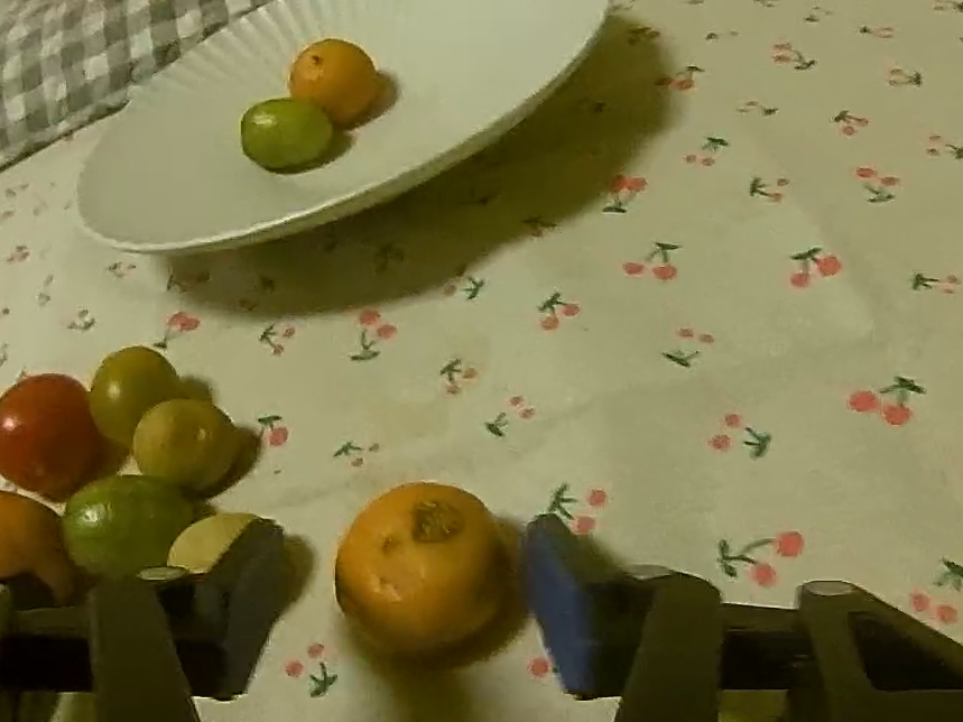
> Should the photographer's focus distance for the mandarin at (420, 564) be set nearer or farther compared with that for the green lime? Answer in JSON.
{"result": "nearer"}
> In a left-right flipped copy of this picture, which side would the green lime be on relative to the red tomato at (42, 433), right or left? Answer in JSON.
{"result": "left"}
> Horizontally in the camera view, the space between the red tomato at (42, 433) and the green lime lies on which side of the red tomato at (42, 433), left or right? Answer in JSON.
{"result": "right"}
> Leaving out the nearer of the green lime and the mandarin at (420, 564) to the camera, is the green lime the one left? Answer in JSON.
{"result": "yes"}
